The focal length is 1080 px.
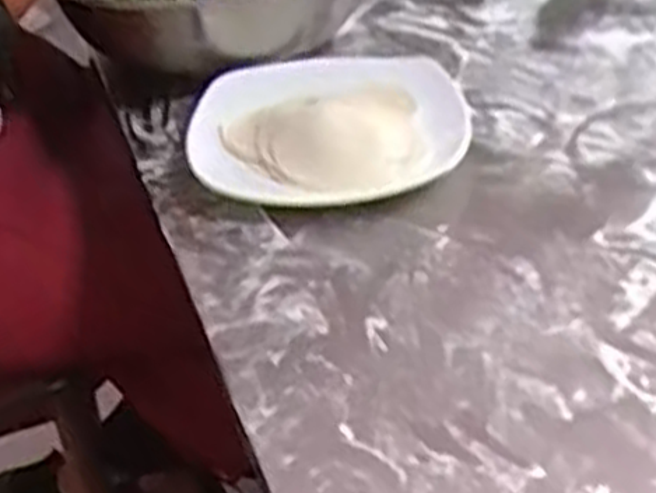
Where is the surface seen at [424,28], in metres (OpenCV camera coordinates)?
(0.070, -0.156, 0.790)

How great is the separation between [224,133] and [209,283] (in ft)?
0.40

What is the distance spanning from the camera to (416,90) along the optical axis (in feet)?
2.31

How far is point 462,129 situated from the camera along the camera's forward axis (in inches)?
26.24

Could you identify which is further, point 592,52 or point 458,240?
point 592,52

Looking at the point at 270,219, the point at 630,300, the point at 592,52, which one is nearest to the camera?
the point at 630,300

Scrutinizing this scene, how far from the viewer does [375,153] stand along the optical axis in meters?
0.63

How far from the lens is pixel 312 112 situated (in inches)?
26.40

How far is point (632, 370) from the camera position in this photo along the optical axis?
514 millimetres

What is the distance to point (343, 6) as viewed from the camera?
0.77m

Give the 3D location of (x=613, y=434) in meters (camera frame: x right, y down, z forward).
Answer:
(0.131, 0.086, 0.484)

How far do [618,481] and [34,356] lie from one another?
0.60 metres

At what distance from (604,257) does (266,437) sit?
213 millimetres

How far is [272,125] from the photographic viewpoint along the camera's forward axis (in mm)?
654

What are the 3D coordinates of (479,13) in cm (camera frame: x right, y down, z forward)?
(11.3, -17.3, 81.3)

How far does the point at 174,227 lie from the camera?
63.9 centimetres

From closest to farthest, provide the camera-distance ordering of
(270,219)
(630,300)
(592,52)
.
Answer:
(630,300)
(270,219)
(592,52)

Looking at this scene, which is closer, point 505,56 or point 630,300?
point 630,300

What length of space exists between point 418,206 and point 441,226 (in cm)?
2.2

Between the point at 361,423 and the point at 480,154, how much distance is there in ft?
0.73

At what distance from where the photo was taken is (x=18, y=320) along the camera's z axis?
88.8 centimetres

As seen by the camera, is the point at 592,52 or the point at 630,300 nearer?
the point at 630,300

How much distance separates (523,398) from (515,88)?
0.28 meters
